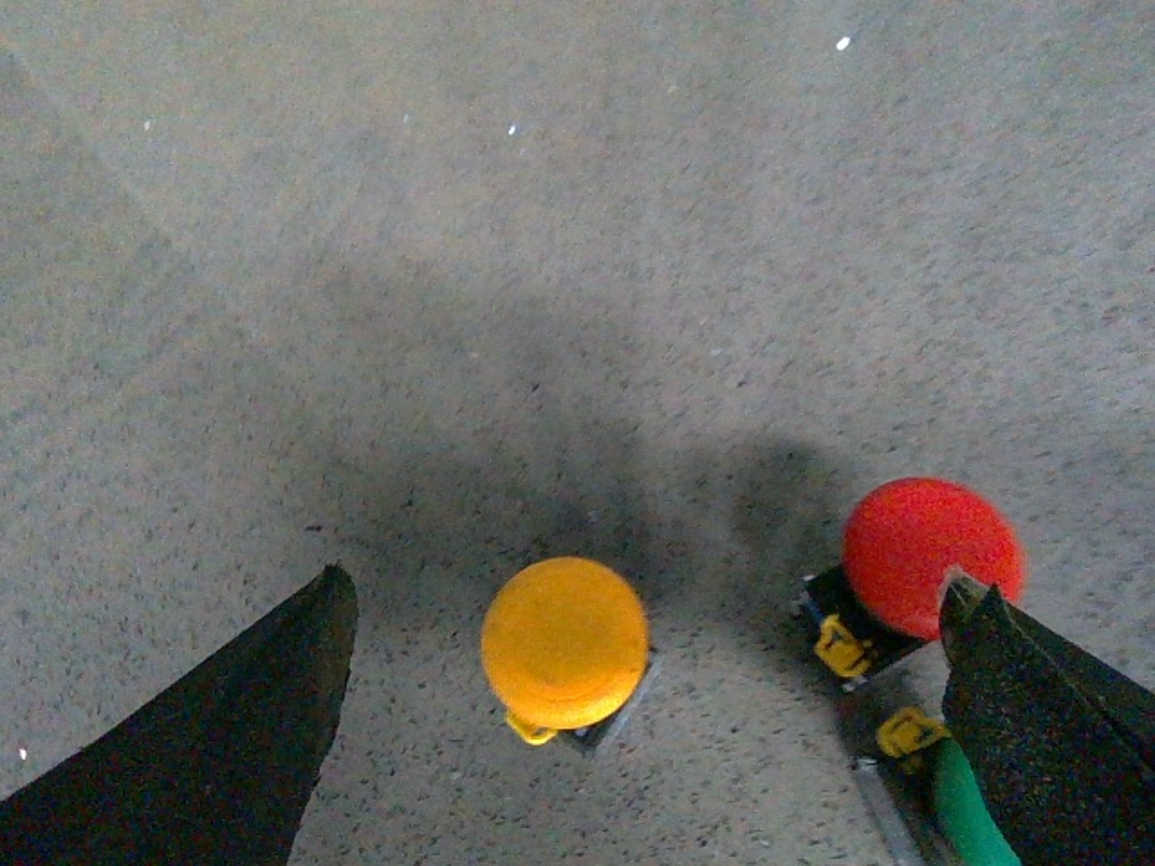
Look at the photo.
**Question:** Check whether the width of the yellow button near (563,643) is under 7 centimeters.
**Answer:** yes

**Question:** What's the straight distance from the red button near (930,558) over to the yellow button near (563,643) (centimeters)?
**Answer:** That's roughly 8.7 centimeters.

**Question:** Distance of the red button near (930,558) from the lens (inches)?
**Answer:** It's 6.5 inches away.

